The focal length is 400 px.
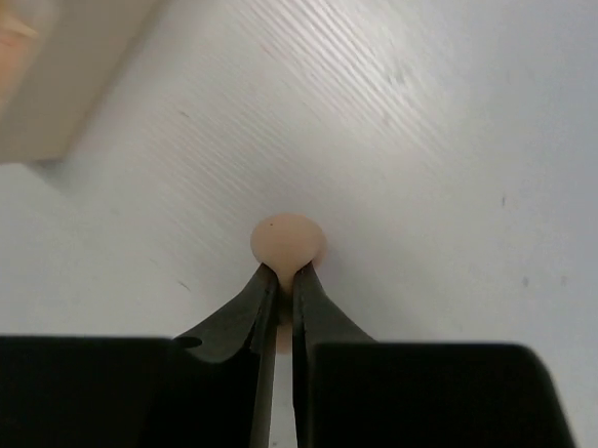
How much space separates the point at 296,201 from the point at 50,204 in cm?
15.5

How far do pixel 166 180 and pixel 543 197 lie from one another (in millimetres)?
219

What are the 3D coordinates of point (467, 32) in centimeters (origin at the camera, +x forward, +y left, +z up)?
(20.9, -8.9, 10.2)

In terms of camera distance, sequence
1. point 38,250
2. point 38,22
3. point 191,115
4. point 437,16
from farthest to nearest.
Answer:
point 38,250 → point 191,115 → point 437,16 → point 38,22

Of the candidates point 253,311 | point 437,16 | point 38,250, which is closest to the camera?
point 253,311

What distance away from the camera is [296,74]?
0.727ft

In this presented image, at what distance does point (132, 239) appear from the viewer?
0.252 m

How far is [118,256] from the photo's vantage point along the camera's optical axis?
10.06 inches

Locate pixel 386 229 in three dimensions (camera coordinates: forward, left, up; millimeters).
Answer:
(236, -51, -3)

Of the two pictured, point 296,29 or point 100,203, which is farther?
point 100,203

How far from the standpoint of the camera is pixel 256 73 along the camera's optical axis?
22.4 cm

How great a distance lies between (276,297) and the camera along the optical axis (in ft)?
0.341

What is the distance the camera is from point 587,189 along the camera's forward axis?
0.727 feet

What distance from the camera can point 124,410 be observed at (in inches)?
1.21

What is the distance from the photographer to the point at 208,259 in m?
0.250

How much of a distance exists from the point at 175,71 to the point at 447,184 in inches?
6.58

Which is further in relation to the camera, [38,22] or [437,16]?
[437,16]

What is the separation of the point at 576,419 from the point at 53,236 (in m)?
0.356

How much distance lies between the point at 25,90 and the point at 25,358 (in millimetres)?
182

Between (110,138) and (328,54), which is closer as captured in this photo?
(328,54)

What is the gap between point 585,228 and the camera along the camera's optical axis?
8.91 inches

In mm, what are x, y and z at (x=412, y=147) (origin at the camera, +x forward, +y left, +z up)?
(225, -64, 43)

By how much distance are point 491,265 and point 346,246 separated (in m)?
0.087
